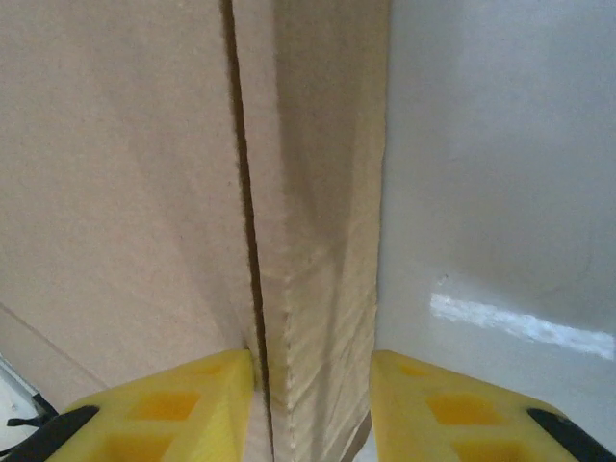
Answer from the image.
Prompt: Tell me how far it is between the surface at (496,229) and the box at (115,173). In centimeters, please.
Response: 10.0 centimeters

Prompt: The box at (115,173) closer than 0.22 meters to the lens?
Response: yep

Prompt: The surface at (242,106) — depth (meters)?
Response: 0.068 meters

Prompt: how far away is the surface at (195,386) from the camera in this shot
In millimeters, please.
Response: 71 millimeters

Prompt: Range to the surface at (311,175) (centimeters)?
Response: 7.6 centimeters

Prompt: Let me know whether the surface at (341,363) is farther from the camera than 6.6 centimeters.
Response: yep

